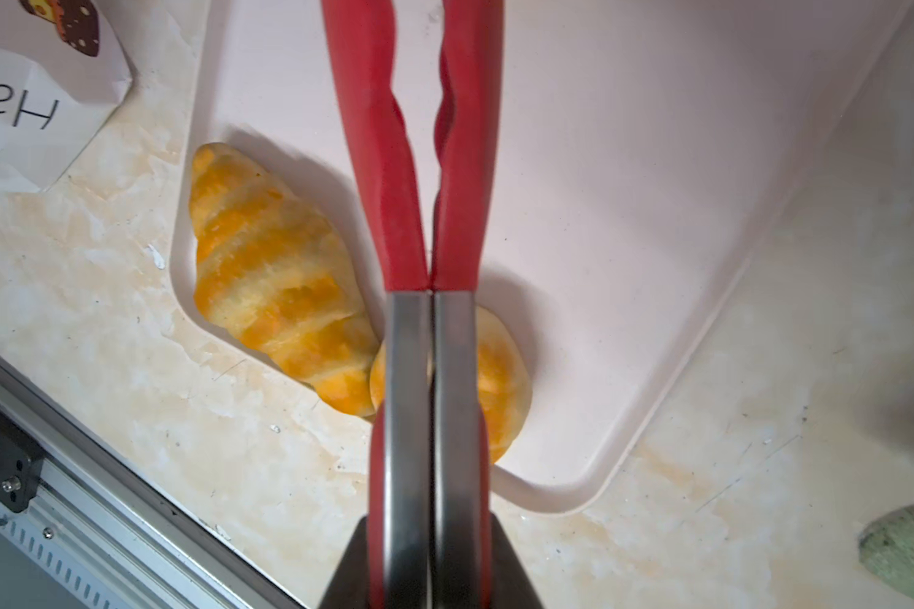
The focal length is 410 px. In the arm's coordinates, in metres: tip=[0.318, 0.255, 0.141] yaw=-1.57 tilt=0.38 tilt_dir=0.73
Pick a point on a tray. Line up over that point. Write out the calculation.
Tray: at (687, 65)
Going straight down, the gripper lands at: (478, 401)
Offset right in the image ≈ 0.077 m
Offset up in the image ≈ 0.130 m
Image right, in the arm's axes = (cos(yaw), sin(yaw)) = (cos(-1.57), sin(-1.57)) = (0.001, -1.000)
Image up, in the arm's axes = (-sin(yaw), cos(yaw)) = (1.000, 0.001)
Move = offset right × image right + offset up × image up = 0.077 × (0.001, -1.000) + 0.130 × (1.000, 0.001) = (0.130, -0.077) m
Goal = tip + move = (0.318, 0.255) + (0.130, -0.077) = (0.448, 0.178) m
Length of the move = √(0.130² + (-0.077)²) = 0.151 m
Lined up already (within 0.02 m)? 0.151 ≥ 0.02, so no
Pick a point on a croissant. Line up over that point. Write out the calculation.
Croissant: at (275, 271)
Going straight down, the gripper lands at: (478, 401)
Offset right in the image ≈ -0.094 m
Offset up in the image ≈ 0.050 m
Image right, in the arm's axes = (cos(yaw), sin(yaw)) = (cos(-1.57), sin(-1.57)) = (0.001, -1.000)
Image up, in the arm's axes = (-sin(yaw), cos(yaw)) = (1.000, 0.001)
Move = offset right × image right + offset up × image up = -0.094 × (0.001, -1.000) + 0.050 × (1.000, 0.001) = (0.050, 0.094) m
Goal = tip + move = (0.318, 0.255) + (0.050, 0.094) = (0.368, 0.349) m
Length of the move = √(0.050² + 0.094²) = 0.106 m
Lined up already (within 0.02 m)? 0.106 ≥ 0.02, so no
